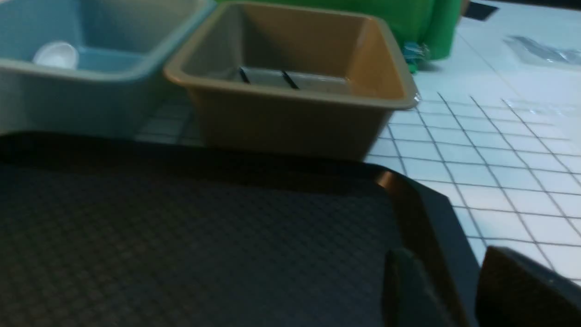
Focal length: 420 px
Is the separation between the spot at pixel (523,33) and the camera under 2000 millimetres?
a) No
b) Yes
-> b
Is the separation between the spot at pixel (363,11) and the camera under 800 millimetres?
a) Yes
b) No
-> a
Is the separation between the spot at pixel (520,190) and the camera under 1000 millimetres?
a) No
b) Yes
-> b
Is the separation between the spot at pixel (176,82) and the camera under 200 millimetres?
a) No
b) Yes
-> a
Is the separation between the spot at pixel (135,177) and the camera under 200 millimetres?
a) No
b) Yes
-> a
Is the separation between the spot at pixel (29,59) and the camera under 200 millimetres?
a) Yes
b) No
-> b
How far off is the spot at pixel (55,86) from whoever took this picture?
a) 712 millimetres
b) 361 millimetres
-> b
